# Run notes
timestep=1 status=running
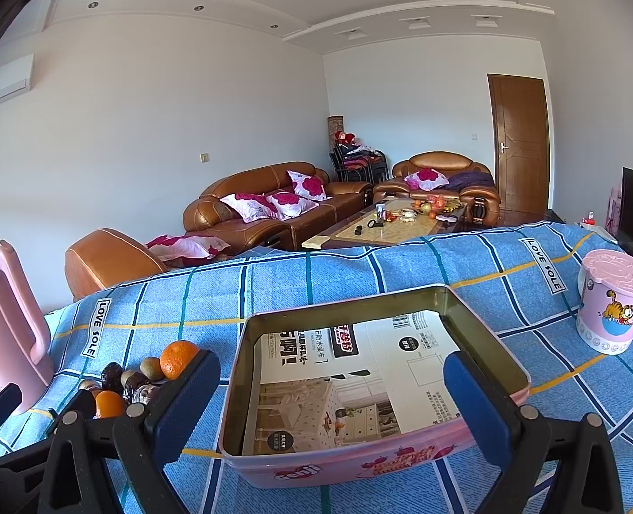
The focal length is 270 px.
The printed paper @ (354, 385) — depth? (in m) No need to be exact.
0.2
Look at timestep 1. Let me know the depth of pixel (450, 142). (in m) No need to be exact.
3.4
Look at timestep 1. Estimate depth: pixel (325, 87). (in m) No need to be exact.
4.0
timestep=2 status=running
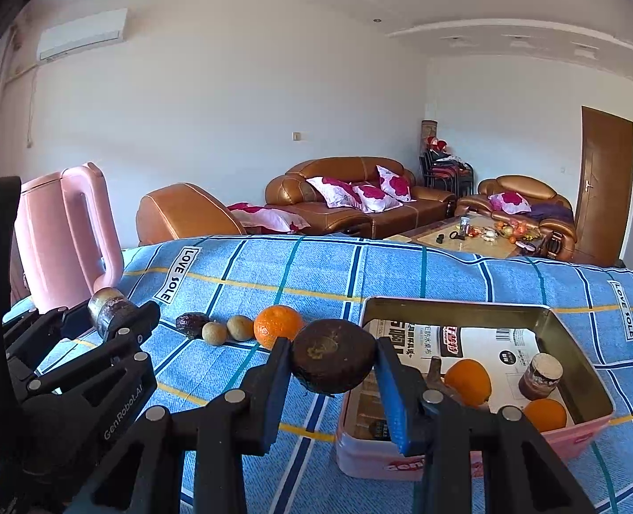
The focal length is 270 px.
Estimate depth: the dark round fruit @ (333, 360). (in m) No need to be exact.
0.1
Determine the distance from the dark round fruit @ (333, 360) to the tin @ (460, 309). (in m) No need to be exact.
0.2
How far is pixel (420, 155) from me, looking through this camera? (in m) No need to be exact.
3.9
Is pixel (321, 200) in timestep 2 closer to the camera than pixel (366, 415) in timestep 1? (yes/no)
no
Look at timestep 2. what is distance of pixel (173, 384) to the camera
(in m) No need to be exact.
0.2
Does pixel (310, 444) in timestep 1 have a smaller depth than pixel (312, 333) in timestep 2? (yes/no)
no
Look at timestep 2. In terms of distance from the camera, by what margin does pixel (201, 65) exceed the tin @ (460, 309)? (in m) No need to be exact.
1.5
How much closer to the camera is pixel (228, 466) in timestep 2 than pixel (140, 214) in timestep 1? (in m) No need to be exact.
1.9
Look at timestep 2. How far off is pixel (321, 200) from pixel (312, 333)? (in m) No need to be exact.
2.3
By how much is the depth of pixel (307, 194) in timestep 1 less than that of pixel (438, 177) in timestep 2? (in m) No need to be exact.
0.5
